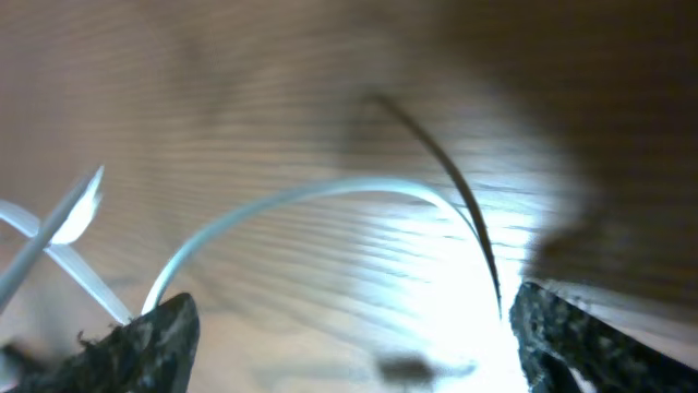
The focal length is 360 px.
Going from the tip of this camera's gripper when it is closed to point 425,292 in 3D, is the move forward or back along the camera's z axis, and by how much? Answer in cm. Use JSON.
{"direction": "forward", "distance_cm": 2.6}

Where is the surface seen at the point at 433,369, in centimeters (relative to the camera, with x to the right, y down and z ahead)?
(3.2, 6.4, 13.0)

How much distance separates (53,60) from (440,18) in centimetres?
21.8

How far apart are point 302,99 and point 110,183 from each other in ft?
0.511

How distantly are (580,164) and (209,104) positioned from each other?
0.431 ft

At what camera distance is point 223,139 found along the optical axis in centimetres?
14.8

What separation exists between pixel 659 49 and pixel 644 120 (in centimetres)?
1.5

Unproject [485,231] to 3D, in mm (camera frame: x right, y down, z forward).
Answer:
(41, 11, 104)

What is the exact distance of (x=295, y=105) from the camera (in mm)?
124

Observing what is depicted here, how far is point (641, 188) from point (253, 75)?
0.396 feet

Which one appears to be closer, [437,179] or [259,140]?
[437,179]

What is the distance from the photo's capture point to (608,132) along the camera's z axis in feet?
0.267

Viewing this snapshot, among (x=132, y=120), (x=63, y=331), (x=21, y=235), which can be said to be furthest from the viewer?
(x=63, y=331)

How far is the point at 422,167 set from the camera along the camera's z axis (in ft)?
0.352

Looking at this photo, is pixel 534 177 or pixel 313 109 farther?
pixel 313 109

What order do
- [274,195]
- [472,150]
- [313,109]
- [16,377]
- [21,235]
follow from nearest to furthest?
[472,150] < [313,109] < [274,195] < [21,235] < [16,377]

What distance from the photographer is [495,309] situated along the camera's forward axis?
11.0 cm

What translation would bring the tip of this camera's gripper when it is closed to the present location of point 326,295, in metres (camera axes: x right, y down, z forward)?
(-0.008, 0.007, 0.051)

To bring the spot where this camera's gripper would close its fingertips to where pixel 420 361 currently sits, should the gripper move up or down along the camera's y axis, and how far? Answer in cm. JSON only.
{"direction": "down", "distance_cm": 2.8}

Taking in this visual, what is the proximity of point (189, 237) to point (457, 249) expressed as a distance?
0.139 m

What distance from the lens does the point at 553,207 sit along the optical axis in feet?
0.303

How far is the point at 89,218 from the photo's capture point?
23.9 cm

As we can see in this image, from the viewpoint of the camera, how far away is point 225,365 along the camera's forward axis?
20.9 centimetres

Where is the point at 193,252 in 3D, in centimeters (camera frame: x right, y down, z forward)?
(-8.1, 3.1, 18.7)

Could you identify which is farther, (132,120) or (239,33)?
(132,120)

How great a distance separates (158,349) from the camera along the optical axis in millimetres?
77

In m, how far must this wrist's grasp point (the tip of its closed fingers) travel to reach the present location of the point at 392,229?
0.038
